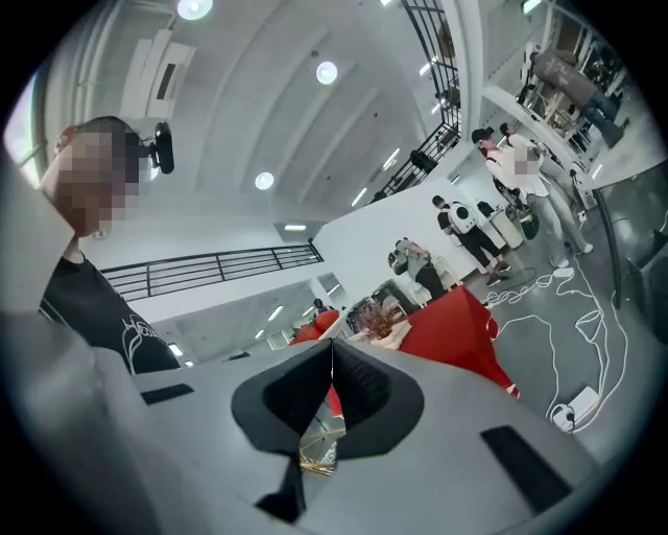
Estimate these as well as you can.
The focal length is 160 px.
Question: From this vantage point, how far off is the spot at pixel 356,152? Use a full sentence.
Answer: Seen from the camera, the spot at pixel 356,152 lies at a depth of 19.8 ft.

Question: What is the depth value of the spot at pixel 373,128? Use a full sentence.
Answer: The camera is separated from the spot at pixel 373,128 by 17.0 ft.

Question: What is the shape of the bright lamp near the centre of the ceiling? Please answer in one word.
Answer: Round

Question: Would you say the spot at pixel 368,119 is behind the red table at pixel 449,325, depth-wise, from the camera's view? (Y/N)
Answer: Y

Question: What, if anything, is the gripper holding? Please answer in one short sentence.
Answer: The gripper does not appear to be holding anything.

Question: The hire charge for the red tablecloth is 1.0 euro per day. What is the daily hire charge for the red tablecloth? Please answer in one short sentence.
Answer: The daily hire charge is 1.0 euro.

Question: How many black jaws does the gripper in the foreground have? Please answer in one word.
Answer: Two

